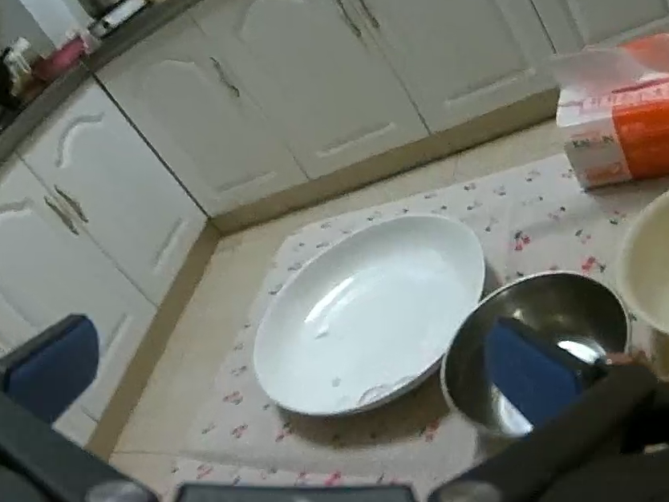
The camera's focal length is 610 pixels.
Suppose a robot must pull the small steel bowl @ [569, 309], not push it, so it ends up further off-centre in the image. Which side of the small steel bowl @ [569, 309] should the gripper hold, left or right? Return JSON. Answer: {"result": "right"}
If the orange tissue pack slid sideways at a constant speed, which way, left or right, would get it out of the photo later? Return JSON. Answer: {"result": "left"}
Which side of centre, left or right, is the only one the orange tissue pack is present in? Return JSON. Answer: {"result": "right"}
